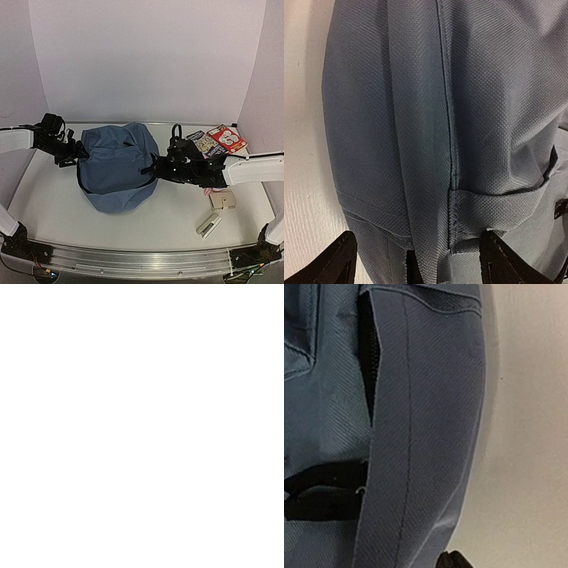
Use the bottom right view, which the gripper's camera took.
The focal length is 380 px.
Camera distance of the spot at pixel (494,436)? The distance from the camera to the spot at pixel (494,436) is 23.3 cm.
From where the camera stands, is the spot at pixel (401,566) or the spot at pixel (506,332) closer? In the comparison between the spot at pixel (401,566) and the spot at pixel (506,332), the closer to the camera is the spot at pixel (401,566).
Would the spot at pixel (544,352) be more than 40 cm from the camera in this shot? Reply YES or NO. NO.
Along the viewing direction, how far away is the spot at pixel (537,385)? From the viewpoint of this photo, the spot at pixel (537,385) is 23.1 cm away.
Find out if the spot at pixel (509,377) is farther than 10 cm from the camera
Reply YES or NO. YES.
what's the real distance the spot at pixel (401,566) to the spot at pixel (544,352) Straight-line distance, the spot at pixel (401,566) to the spot at pixel (544,352): 16.7 cm.
